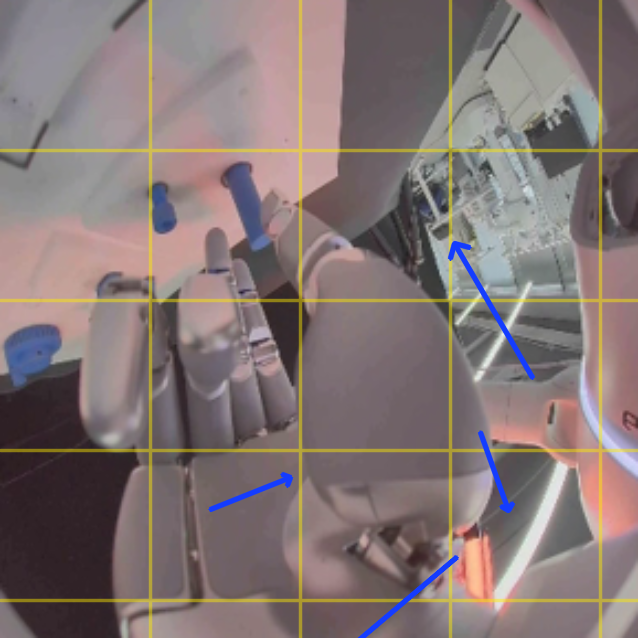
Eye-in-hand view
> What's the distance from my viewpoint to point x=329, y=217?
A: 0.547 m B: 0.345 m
B
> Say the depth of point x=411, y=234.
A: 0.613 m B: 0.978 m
A
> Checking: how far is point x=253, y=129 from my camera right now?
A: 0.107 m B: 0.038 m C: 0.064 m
A
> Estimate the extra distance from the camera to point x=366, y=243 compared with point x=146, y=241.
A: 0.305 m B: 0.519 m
B
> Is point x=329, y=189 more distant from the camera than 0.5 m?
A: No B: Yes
A
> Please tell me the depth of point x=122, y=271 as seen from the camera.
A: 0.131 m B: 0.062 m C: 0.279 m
A
